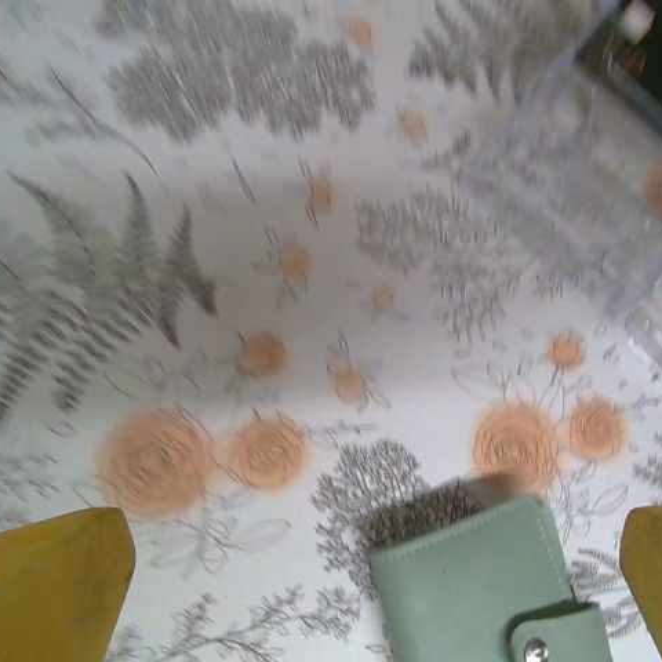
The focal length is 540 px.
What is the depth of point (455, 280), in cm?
24.9
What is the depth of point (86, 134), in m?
0.23
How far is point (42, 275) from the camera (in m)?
0.21
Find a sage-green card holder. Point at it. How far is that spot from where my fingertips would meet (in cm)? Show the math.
Where the fingertips would meet: pixel (397, 528), depth ~ 9.4 cm
Sage-green card holder: pixel (472, 592), depth ~ 20.3 cm
Forward = object depth - fingertip depth = 20.3 - 9.4 = 10.9 cm
Right of the fingertips ~ 3.1 cm
Down from the fingertips ~ 6.4 cm
Total distance = sqrt(forward**2 + right**2 + down**2) = sqrt(10.9**2 + 3.1**2 + 6.4**2) = 13.0 cm
